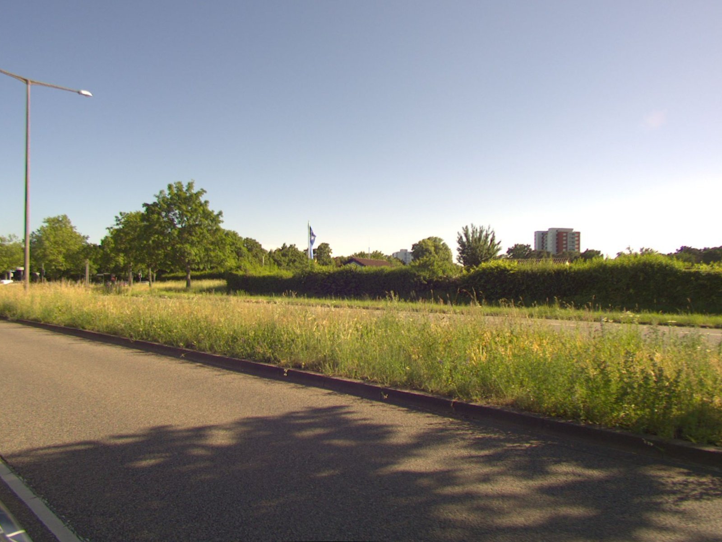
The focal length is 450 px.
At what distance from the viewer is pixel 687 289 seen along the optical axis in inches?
892

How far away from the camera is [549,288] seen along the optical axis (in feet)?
86.7

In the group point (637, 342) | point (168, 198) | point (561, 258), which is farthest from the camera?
point (168, 198)

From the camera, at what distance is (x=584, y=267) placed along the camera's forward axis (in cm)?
2605

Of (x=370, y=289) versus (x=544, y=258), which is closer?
(x=544, y=258)

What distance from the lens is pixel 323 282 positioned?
37.2m

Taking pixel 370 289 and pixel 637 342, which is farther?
pixel 370 289

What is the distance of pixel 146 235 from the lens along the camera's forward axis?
160 ft

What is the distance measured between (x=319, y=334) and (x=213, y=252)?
48121 millimetres

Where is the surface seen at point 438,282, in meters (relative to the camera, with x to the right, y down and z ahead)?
(5.24, 0.76, 31.12)

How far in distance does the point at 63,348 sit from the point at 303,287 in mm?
29243

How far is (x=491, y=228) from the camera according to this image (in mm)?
34076

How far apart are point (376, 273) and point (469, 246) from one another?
7053mm

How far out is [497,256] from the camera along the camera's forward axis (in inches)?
1357

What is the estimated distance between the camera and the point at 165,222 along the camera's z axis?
48.9 metres

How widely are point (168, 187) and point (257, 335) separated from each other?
4761cm

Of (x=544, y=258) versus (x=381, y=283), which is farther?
(x=381, y=283)

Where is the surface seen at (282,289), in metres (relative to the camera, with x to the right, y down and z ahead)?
(-7.21, 1.61, 40.77)

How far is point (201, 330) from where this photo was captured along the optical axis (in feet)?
30.9

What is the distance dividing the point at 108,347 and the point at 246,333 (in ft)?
13.4

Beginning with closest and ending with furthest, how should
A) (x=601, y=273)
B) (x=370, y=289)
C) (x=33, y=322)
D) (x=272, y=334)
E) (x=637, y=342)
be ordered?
(x=637, y=342) → (x=272, y=334) → (x=33, y=322) → (x=601, y=273) → (x=370, y=289)

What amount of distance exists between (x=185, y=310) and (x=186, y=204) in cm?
4119

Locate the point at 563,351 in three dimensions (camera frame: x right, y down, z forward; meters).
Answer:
(2.79, 1.08, 6.40)
